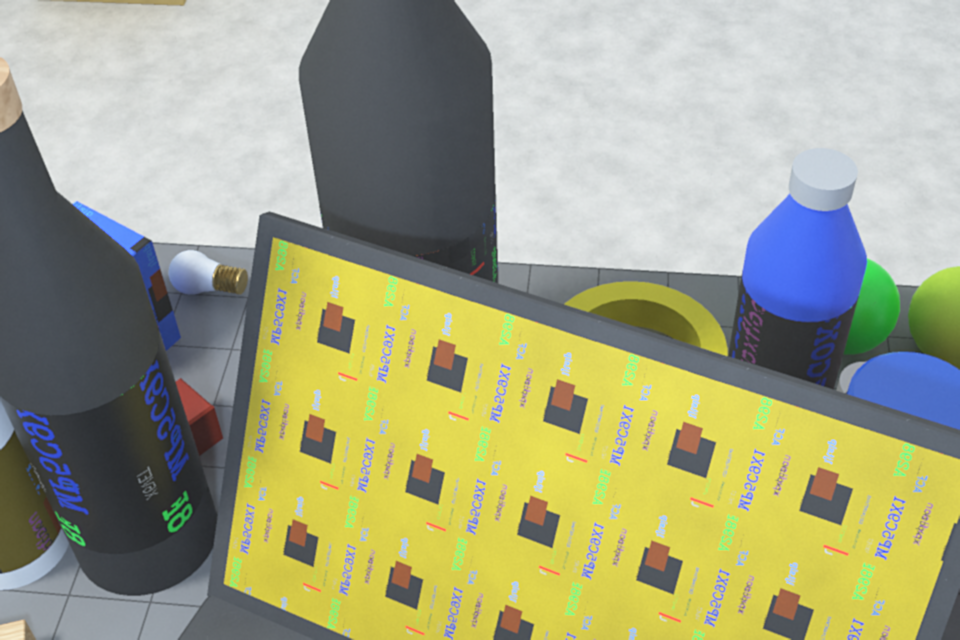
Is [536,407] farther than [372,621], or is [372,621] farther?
[372,621]

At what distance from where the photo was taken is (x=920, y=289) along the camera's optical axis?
0.742m

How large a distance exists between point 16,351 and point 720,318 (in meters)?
0.425

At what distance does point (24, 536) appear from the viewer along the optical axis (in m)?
0.651

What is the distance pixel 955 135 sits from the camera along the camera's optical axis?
226.1 centimetres

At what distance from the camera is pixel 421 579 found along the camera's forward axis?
0.599 m

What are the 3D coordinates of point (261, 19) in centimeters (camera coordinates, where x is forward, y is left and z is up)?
(256.8, 43.6, 59.9)

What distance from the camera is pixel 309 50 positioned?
0.572 meters

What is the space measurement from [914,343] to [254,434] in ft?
1.311

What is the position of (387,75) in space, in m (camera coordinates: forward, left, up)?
(0.546, 0.039, 0.104)

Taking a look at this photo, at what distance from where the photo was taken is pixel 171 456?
0.615 metres

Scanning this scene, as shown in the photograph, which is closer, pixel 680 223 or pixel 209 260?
pixel 209 260

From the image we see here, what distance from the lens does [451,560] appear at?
0.590 metres

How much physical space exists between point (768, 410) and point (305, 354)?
21.2 centimetres

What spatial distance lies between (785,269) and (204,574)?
0.336m

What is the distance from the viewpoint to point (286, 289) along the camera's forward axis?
0.589m

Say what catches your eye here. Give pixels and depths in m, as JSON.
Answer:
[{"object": "bottle", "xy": [803, 274], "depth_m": 0.620}]

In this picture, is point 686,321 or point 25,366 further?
point 686,321
